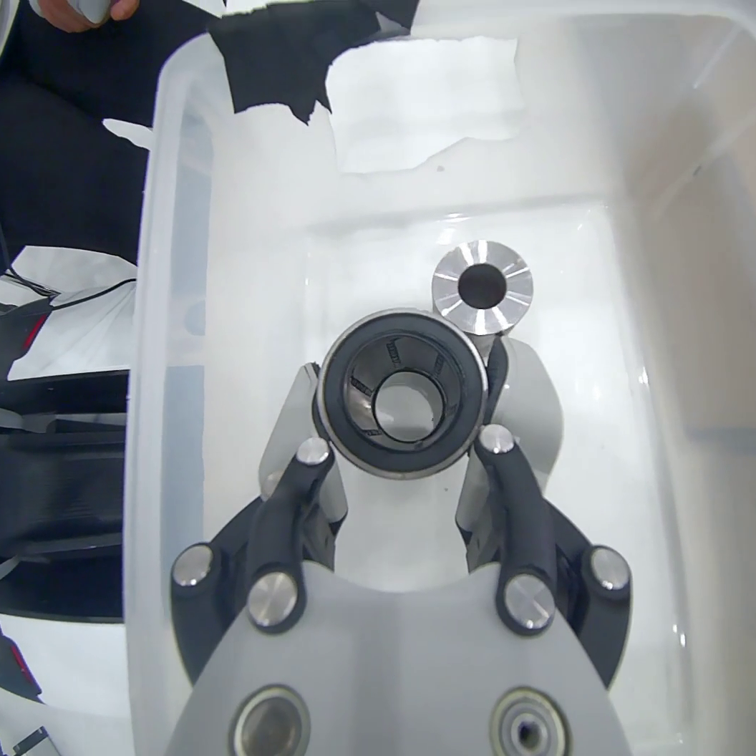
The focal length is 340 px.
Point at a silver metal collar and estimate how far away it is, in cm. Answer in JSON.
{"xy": [450, 287], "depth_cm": 13.0}
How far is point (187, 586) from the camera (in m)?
0.063
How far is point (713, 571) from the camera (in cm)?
13.8
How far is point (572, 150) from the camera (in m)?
0.152
